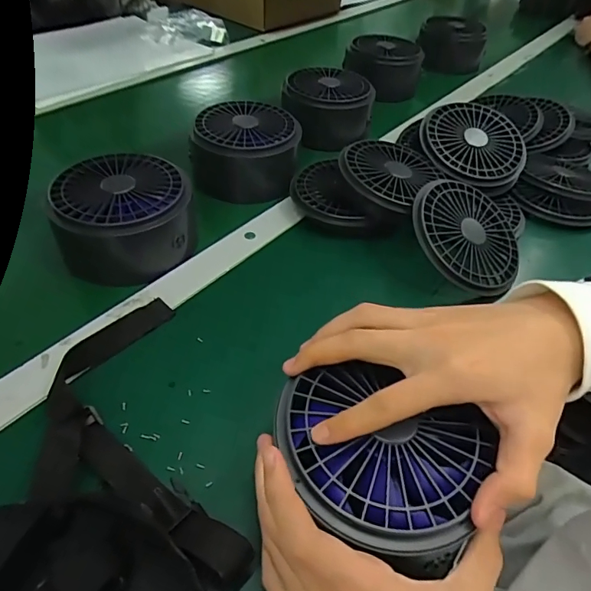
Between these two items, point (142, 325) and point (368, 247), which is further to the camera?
point (368, 247)

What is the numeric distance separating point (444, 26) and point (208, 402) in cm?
83.3

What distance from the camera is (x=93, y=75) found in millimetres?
784

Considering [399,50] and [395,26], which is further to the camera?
[395,26]

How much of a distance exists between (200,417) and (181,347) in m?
0.068

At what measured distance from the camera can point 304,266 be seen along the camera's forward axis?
488mm

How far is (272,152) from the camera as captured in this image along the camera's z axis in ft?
1.645

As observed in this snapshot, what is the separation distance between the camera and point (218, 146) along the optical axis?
0.488m

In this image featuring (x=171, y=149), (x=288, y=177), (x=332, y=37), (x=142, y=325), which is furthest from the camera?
(x=332, y=37)

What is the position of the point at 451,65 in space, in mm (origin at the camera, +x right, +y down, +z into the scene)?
(303, -447, 860)

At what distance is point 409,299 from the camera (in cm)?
46.3

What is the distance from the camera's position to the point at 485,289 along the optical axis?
437 millimetres

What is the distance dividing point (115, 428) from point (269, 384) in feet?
0.411

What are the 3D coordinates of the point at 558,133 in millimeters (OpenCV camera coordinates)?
(370, -228, 622)

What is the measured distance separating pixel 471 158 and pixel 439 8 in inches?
41.57

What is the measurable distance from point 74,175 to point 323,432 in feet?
1.104

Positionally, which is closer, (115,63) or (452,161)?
(452,161)

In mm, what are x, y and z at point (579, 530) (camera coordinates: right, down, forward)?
(250, 207, 388)

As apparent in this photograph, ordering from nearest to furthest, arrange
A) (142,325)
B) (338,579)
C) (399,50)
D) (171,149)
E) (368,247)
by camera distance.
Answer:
(338,579) < (142,325) < (368,247) < (399,50) < (171,149)

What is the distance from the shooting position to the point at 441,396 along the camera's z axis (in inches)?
9.67

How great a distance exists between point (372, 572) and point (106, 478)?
0.184m

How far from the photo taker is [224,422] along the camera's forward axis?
0.343 metres

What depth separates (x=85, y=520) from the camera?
277mm
